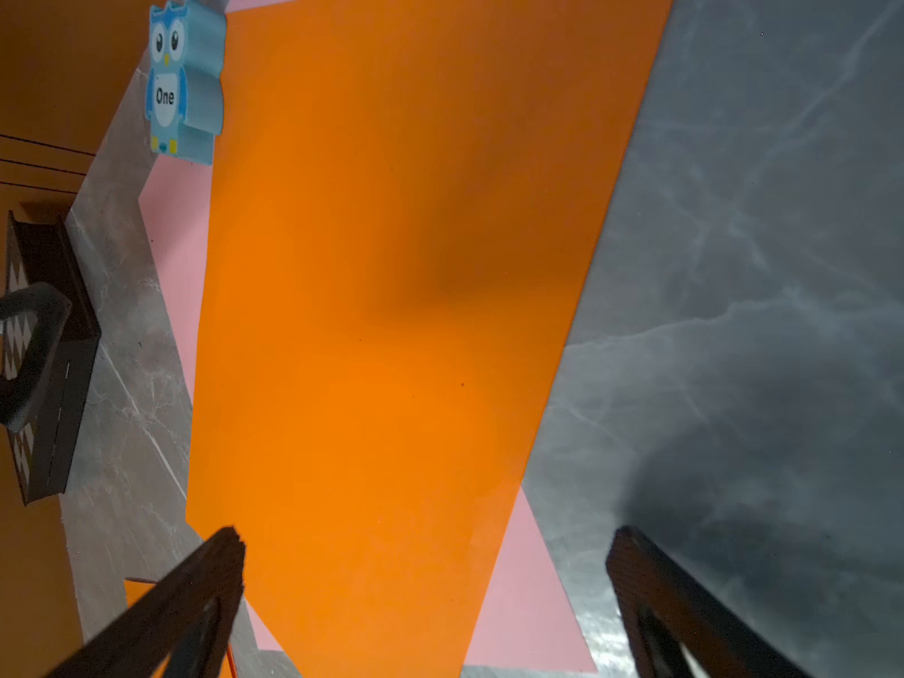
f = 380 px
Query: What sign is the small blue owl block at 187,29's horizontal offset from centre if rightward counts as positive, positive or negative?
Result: negative
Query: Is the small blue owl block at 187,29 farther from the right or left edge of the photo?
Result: right
